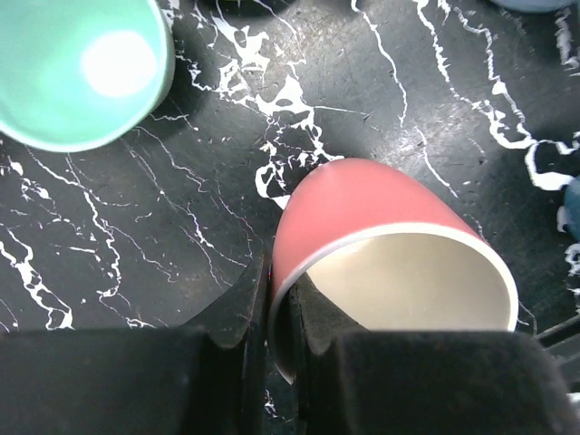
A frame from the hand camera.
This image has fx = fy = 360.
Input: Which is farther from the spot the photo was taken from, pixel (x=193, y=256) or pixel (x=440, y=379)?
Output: Pixel (x=193, y=256)
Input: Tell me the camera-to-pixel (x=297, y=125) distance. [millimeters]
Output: 216 mm
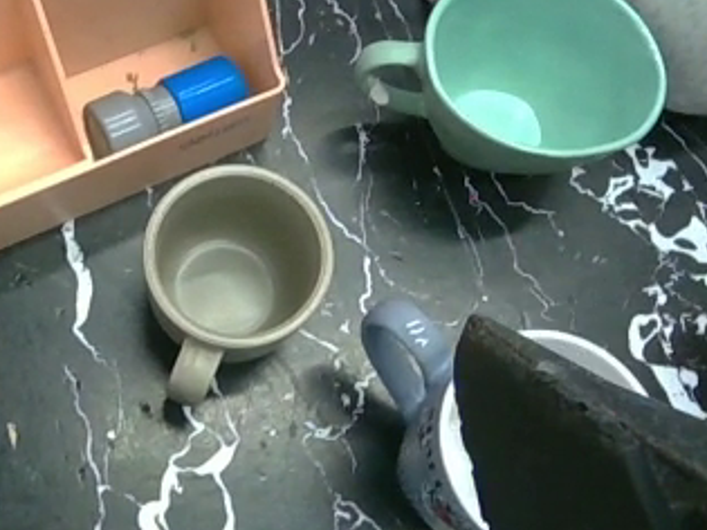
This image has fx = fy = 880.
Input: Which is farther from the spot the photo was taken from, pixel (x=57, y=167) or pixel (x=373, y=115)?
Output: Pixel (x=373, y=115)
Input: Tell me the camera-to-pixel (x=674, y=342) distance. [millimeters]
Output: 394 mm
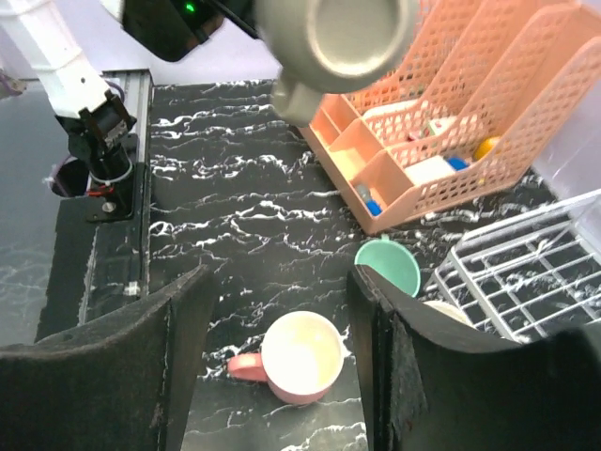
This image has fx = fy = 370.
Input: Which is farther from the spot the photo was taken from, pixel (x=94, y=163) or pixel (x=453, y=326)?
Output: Pixel (x=94, y=163)
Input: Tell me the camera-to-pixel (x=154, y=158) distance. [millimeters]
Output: 652 mm
